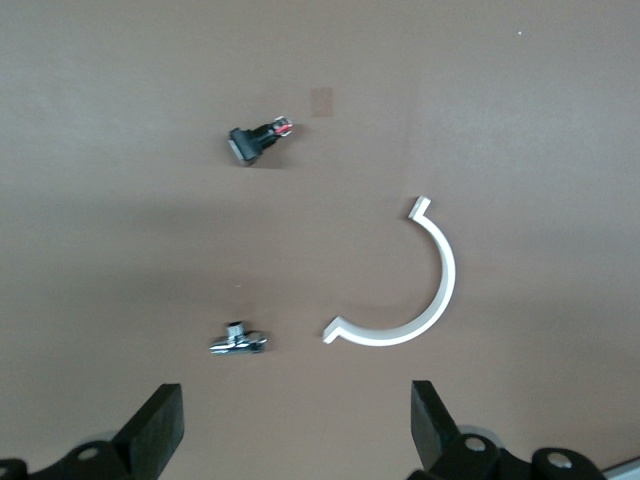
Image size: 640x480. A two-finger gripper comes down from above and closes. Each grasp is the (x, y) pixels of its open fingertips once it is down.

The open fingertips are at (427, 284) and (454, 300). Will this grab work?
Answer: Yes

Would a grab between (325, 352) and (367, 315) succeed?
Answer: Yes

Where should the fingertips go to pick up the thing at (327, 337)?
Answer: [[421, 301], [443, 315]]

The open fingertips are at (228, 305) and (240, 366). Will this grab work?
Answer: Yes

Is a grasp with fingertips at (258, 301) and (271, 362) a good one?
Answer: No

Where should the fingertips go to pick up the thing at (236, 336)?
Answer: [[235, 312], [240, 358]]

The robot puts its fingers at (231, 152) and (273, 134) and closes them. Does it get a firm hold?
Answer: No

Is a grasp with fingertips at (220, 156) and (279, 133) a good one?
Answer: No

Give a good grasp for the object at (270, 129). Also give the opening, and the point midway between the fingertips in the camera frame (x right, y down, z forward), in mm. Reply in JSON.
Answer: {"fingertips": [[222, 124], [292, 152]], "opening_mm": 76, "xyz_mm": [-67, -109, 397]}

